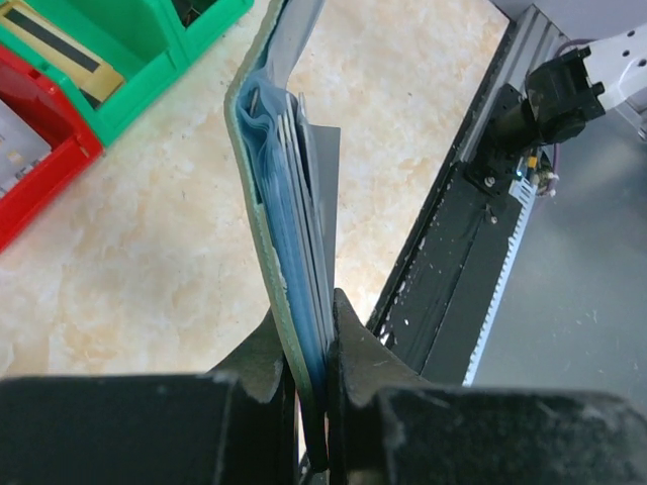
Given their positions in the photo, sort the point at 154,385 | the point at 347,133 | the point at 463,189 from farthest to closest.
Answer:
the point at 463,189 > the point at 347,133 > the point at 154,385

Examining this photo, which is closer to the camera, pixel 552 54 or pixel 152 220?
pixel 152 220

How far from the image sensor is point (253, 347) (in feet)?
0.313

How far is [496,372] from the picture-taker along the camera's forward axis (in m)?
0.514

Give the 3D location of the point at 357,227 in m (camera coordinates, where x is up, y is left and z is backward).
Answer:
(0.016, -0.037, -0.492)

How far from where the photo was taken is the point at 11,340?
1.092 feet

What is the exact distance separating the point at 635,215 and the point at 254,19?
0.661 meters

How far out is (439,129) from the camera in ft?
1.922

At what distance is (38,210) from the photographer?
0.339 m

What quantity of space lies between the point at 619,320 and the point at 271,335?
690 millimetres

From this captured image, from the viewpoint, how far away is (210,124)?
0.451 meters

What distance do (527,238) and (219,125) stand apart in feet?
1.396

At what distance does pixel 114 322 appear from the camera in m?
0.366

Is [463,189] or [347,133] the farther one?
[463,189]

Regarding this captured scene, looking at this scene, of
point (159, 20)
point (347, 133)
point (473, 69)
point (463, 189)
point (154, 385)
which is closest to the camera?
point (154, 385)

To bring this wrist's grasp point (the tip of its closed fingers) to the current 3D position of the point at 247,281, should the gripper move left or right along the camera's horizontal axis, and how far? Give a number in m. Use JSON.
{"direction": "left", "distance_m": 0.071}

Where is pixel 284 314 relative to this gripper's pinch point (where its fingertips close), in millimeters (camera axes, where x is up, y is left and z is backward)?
(5, 5, 62)

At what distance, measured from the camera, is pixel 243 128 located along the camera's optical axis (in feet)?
0.260

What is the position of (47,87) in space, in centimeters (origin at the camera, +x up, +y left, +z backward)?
(11.6, 20.7, -31.9)

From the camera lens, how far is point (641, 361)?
626 millimetres

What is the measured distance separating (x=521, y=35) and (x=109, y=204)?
2.243ft

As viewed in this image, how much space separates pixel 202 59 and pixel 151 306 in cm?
27.0

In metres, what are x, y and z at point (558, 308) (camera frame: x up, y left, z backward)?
(-0.088, -0.313, -0.585)

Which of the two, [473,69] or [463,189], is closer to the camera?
[463,189]

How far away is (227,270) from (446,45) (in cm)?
46.9

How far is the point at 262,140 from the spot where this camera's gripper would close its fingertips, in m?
0.079

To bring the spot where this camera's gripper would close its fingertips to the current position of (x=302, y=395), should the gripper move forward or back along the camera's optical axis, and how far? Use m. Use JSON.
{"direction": "back", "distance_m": 0.062}
